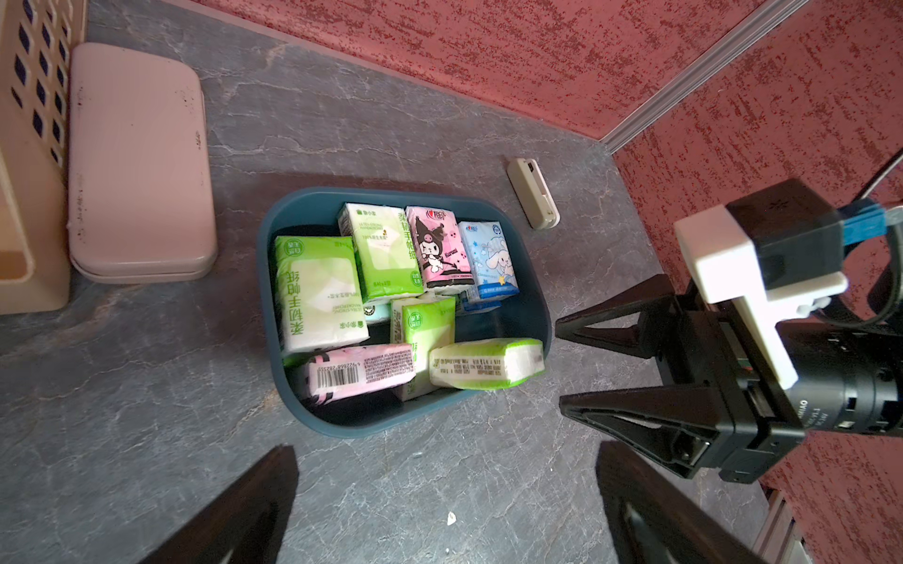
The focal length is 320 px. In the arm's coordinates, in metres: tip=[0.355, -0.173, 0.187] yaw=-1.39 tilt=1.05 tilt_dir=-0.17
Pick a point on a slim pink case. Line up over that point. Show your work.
Slim pink case: at (139, 161)
Spot straight below the gripper: (321, 458)
Offset right in the picture ≈ -0.151 m
Offset up in the picture ≈ 0.162 m
Picture right, in the arm's axes = (cos(yaw), sin(yaw)) = (cos(-1.39), sin(-1.39)) = (0.180, -0.984)
Picture up, in the arm's axes = (-sin(yaw), cos(yaw)) = (0.984, 0.180)
Move = offset right × picture right + offset up × picture up = -0.151 × (0.180, -0.984) + 0.162 × (0.984, 0.180) = (0.132, 0.178) m
Target = tip + move = (0.355, -0.173) + (0.132, 0.178) = (0.487, 0.005) m
Length of the move = √(0.132² + 0.178²) = 0.222 m
Lined up before moving (within 0.02 m)? 0.222 ≥ 0.02, so no
